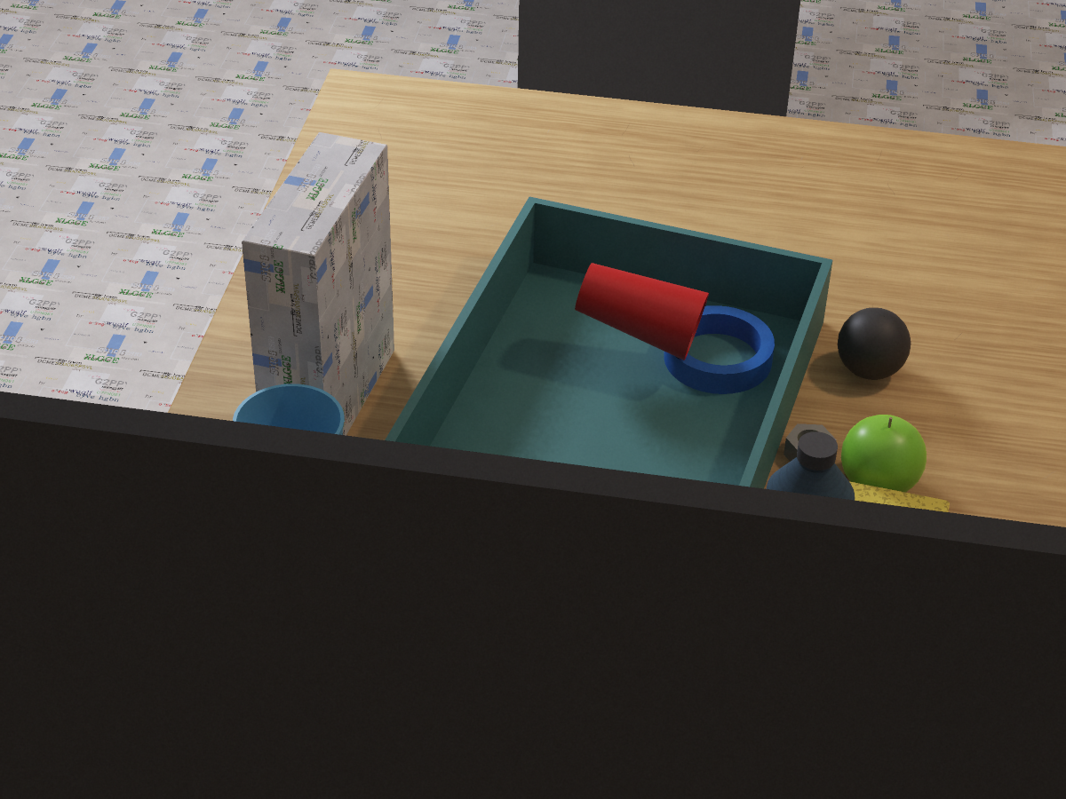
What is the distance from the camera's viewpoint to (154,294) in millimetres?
3243

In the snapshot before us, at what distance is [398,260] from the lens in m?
1.932

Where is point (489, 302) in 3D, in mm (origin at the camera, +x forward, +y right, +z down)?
(1805, -40, -90)

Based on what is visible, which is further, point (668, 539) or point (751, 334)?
point (751, 334)

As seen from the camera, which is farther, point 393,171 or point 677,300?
point 393,171

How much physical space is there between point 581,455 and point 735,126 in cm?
57.2

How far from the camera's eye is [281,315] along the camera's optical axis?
5.260 feet

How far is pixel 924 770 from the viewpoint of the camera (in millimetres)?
1074

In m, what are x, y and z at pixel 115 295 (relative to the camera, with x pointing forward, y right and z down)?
(3.239, -0.696, -0.174)

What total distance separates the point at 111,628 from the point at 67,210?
95.39 inches

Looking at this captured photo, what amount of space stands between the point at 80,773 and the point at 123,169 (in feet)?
8.028

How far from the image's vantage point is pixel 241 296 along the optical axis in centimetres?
188.3

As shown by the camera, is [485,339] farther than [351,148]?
Yes

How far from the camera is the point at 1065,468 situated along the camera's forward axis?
1.719m

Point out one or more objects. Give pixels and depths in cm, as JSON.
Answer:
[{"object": "ball", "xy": [874, 344], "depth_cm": 176.1}]

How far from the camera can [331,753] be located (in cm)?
115.2

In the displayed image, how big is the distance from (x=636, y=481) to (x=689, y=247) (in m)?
0.892

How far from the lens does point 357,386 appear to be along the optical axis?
1.735 metres
